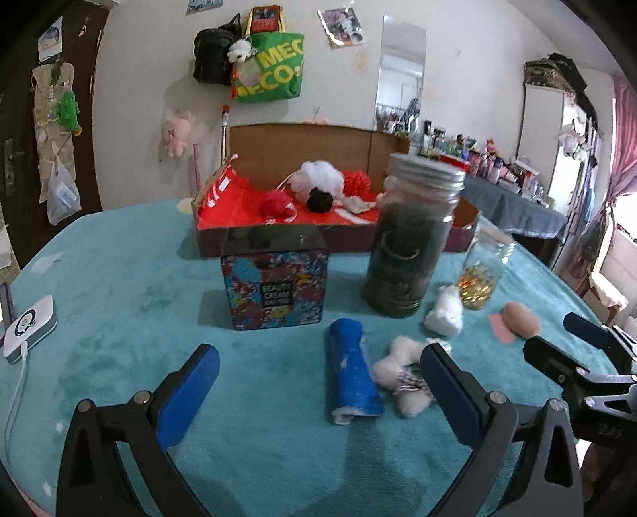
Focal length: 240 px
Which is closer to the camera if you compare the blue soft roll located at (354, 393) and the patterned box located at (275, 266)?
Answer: Closer: the blue soft roll
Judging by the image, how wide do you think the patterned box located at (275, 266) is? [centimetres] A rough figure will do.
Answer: Somewhere near 7 centimetres.
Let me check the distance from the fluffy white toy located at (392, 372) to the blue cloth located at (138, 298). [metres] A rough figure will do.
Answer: 0.23 metres
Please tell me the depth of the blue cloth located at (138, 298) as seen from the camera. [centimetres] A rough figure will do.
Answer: Roughly 19 centimetres.
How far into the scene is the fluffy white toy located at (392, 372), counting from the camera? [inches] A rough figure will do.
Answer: Estimated at 6 inches.
